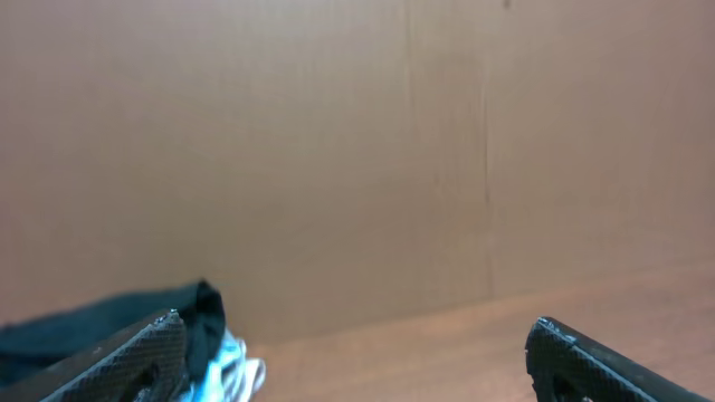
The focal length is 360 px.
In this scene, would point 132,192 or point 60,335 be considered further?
point 132,192

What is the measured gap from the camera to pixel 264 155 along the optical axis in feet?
1.861

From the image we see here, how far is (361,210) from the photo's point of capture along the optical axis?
24.25 inches

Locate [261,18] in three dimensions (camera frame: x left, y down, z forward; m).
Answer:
(0.142, -0.270, 0.532)

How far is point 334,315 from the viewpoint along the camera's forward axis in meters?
0.642

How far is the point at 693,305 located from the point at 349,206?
59.3 cm

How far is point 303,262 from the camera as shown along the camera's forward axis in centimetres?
61.2

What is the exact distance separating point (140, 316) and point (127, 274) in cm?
18.1

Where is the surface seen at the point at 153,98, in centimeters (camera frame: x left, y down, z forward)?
(29.7, -14.9, 52.2)

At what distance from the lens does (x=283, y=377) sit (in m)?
0.527

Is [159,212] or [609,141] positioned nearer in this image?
[159,212]

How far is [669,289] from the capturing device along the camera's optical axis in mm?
656

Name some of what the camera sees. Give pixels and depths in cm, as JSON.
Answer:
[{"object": "brown cardboard wall", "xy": [448, 145], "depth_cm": 62.9}]

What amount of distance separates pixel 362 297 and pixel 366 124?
30.1 centimetres

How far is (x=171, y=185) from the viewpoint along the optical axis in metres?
0.547

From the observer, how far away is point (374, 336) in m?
0.613

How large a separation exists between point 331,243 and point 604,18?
0.639m

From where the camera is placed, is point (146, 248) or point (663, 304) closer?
point (146, 248)
